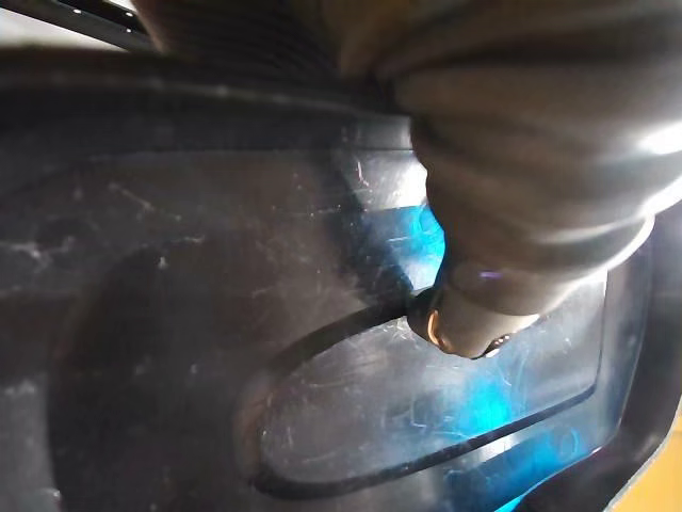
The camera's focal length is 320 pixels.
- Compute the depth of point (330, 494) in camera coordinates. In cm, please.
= 9.5
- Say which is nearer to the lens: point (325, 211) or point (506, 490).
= point (325, 211)
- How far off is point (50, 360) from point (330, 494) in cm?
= 7.9
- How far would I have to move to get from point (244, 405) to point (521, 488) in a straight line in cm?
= 12.3
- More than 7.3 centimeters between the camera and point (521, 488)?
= Yes.
